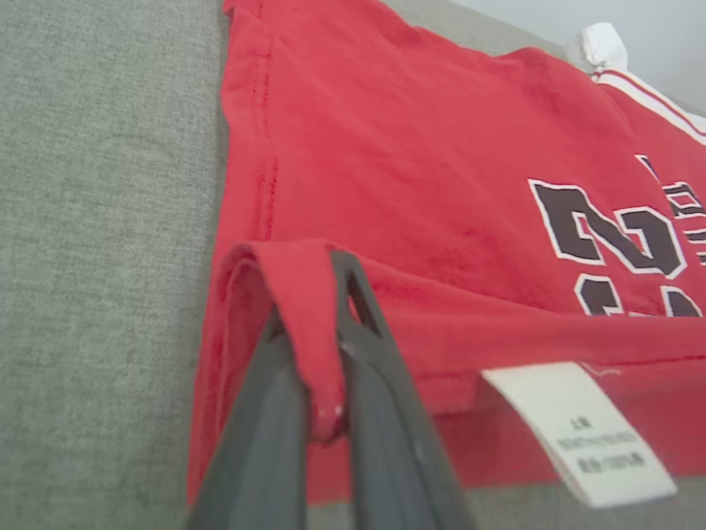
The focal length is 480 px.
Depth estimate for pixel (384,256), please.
161 mm from the camera.
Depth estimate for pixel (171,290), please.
124 mm from the camera.
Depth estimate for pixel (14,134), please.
123 mm from the camera.
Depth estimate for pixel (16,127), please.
125 mm from the camera.
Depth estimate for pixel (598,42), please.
336 mm from the camera.
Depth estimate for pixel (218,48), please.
183 mm from the camera.
